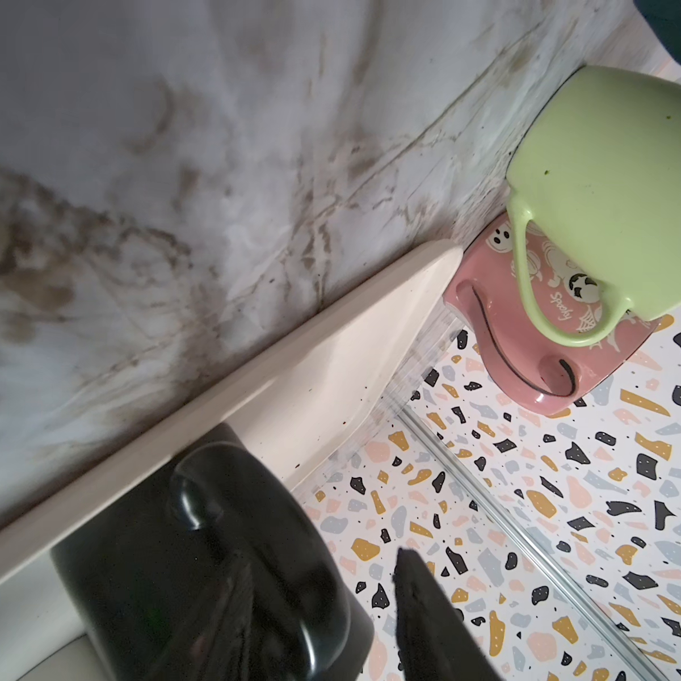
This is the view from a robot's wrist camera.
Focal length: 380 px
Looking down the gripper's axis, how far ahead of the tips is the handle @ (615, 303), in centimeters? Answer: Roughly 12.0 centimeters.
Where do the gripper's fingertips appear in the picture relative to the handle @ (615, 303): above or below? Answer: In the picture, the gripper's fingertips are below the handle @ (615, 303).
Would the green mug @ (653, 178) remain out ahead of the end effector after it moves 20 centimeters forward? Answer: no
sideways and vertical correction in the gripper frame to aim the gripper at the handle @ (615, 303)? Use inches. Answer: To center the handle @ (615, 303) on the tool axis, the gripper moves 5.8 inches to the right and 1.0 inches up.
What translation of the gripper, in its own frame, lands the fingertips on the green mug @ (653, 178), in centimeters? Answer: Shift 14.0 centimeters to the right, 7.9 centimeters up and 11.3 centimeters forward.
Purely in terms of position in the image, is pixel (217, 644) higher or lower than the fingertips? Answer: Pixel (217, 644) is lower in the image.
